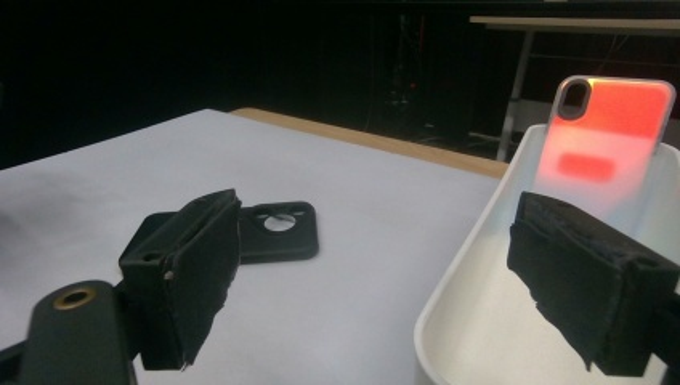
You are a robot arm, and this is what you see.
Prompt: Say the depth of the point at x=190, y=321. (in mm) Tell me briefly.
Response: Roughly 70 millimeters from the viewpoint.

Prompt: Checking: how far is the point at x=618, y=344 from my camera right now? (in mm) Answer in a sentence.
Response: It's 65 millimeters away.

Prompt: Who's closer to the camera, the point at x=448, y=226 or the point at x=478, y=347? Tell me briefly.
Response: Looks like the point at x=478, y=347.

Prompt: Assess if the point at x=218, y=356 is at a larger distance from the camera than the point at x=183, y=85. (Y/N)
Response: N

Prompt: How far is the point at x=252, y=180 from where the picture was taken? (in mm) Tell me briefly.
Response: About 418 millimeters from the camera.

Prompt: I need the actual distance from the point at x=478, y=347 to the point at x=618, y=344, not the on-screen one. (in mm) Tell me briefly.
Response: approx 171 millimeters

